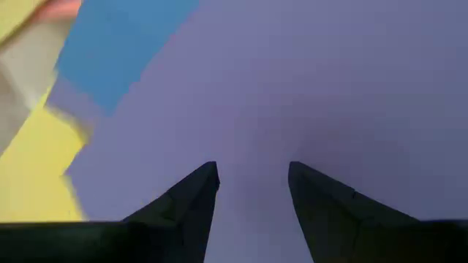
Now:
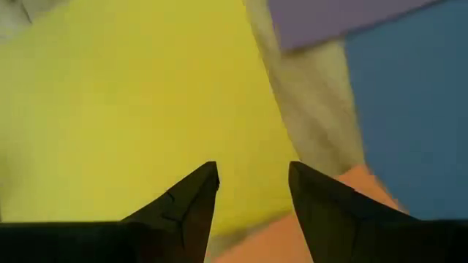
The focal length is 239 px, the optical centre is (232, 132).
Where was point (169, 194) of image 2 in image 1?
on the gripper
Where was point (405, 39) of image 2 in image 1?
out of view
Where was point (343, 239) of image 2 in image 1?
on the gripper
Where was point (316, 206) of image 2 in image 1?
on the gripper
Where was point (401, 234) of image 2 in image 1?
on the gripper
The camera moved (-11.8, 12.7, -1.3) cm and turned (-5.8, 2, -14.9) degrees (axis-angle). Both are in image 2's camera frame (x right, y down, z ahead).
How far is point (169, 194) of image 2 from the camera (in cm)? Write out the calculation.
Same point in image 1: it moves with the camera, so can't triangulate
Depth by eye ~ 7.1 cm
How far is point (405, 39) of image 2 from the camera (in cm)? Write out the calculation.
Same point in image 1: out of view, so can't triangulate
Depth by eye ~ 14.3 cm
